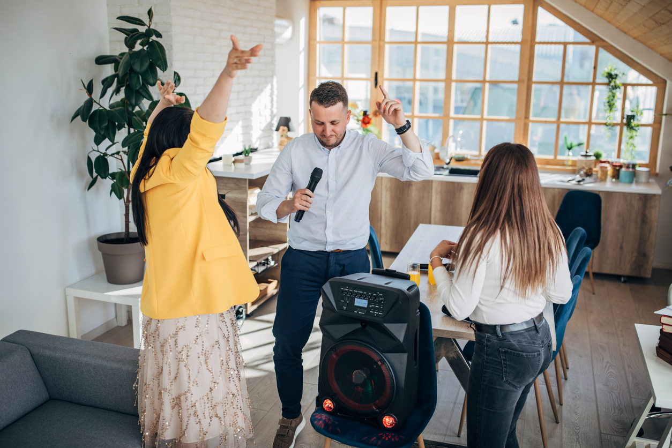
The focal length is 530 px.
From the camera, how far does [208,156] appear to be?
66.7 inches

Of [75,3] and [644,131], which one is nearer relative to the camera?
[75,3]

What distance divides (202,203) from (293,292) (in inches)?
28.2

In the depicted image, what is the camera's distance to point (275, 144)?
214 inches

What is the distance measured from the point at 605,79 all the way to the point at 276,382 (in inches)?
175

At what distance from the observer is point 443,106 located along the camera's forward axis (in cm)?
571

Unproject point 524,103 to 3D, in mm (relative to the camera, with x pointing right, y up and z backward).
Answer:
(1947, 1243, -5445)

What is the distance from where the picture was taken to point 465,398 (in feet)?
8.78

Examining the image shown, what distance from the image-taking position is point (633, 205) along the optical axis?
4.69 meters

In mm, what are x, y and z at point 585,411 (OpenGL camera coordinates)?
(1350, -1014, -2852)

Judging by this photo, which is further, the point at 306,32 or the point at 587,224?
the point at 306,32

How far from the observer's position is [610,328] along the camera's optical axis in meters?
3.89

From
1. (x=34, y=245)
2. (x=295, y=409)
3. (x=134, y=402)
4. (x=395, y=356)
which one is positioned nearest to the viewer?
(x=395, y=356)

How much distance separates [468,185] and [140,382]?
3.81 metres

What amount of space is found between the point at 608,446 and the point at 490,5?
4336 millimetres

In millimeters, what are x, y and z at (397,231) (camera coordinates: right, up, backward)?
(638, -75, -5434)

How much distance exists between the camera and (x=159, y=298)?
6.11 ft

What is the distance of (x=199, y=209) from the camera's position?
6.14 feet

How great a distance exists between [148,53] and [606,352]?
3468 mm

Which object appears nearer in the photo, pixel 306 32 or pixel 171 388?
pixel 171 388

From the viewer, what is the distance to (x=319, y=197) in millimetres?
2369

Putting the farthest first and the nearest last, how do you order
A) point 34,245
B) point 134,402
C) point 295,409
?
point 34,245
point 295,409
point 134,402

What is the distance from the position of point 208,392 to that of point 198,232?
1.94ft
